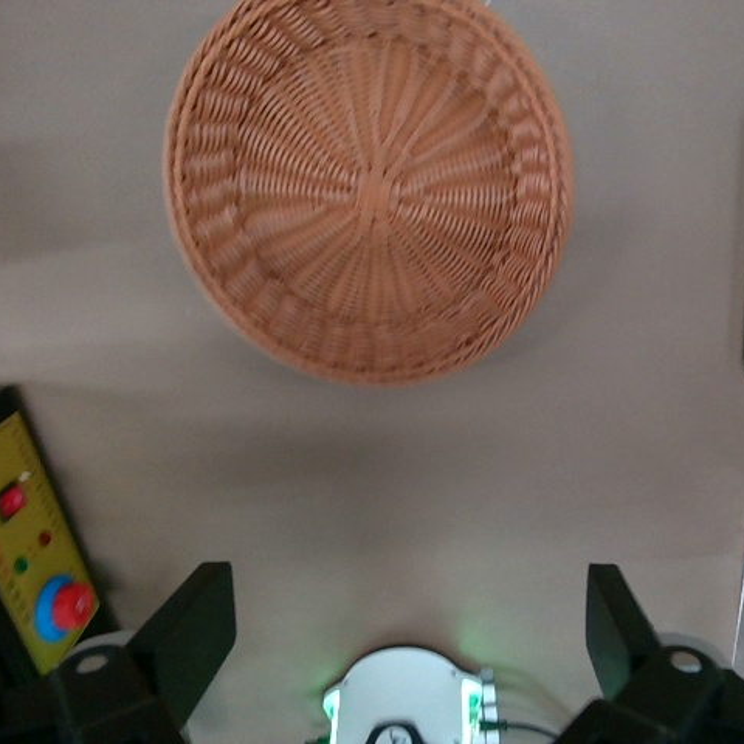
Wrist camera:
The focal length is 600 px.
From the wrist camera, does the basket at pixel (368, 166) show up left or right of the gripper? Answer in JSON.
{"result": "left"}
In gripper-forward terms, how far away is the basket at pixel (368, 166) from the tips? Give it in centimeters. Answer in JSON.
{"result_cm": 33.4}
